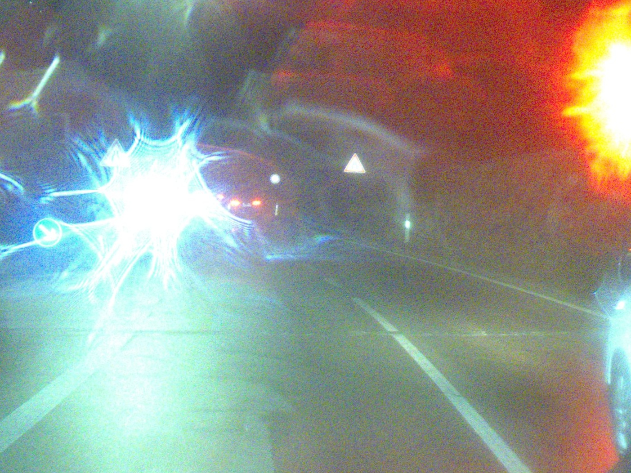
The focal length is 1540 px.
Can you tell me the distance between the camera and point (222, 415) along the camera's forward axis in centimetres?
1075

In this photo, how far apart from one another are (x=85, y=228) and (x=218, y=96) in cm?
906

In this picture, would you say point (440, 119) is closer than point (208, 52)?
No

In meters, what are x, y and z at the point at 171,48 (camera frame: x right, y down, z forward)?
(-3.82, -4.95, 40.97)

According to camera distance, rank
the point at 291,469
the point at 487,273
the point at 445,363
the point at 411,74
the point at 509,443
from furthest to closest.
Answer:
the point at 411,74 > the point at 487,273 > the point at 445,363 > the point at 509,443 > the point at 291,469

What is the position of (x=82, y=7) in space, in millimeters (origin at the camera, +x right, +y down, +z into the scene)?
(-6142, -5997, 40686)

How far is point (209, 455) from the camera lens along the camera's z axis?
920 cm

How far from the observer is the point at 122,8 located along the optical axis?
40.6 metres

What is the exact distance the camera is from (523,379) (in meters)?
13.1

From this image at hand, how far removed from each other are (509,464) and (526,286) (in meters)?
18.6

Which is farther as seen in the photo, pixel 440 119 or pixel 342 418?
pixel 440 119

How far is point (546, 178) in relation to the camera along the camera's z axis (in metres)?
33.1

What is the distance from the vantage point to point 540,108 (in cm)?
4942

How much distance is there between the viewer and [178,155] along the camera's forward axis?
135 feet

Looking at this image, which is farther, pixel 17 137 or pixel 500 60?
pixel 500 60

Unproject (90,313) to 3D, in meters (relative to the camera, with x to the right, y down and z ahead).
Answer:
(-4.86, 1.65, 33.27)

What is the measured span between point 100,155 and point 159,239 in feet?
8.89

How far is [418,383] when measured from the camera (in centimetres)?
1273

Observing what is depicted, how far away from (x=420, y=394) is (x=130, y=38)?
29872 millimetres

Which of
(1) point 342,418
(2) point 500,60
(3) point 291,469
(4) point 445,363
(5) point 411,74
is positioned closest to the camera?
(3) point 291,469

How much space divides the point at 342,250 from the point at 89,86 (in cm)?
2075

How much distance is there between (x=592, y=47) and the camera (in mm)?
44050

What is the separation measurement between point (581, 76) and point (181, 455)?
36.2 meters
